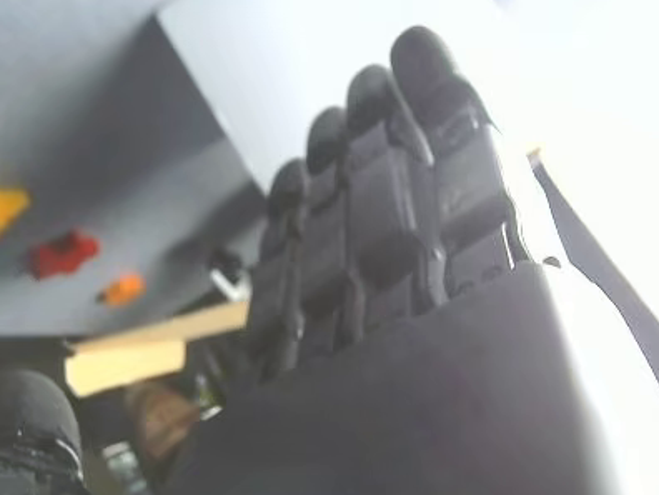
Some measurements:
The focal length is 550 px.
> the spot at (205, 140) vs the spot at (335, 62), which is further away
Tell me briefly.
The farther one is the spot at (205, 140).
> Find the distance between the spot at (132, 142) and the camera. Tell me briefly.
About 39.1 centimetres from the camera.
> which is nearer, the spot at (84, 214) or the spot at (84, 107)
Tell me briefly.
The spot at (84, 107).
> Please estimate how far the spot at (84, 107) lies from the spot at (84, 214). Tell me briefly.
My estimate is 14.2 centimetres.
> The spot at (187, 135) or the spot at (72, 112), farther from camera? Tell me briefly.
Farther: the spot at (187, 135)
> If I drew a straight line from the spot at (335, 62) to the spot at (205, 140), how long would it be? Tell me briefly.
Straight line: 20.3 centimetres.
